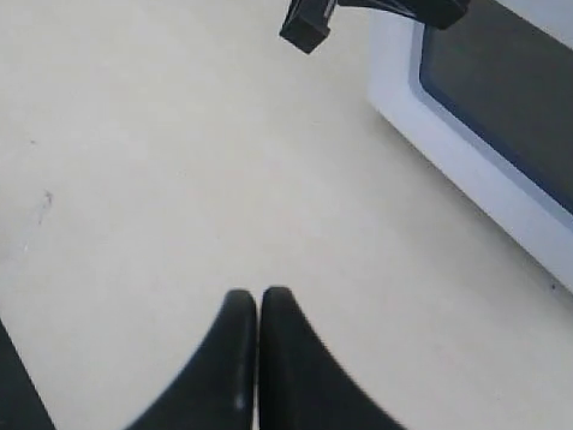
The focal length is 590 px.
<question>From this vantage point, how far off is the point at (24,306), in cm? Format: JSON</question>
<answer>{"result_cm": 51.2}</answer>
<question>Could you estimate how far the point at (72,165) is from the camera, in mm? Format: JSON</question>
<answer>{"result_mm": 596}</answer>
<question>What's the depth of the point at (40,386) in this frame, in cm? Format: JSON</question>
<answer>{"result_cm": 47.3}</answer>
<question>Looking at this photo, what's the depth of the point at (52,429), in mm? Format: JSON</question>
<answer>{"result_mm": 459}</answer>
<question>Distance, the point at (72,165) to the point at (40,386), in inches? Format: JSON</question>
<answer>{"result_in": 8.8}</answer>
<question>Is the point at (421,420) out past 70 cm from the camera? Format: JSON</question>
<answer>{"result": false}</answer>
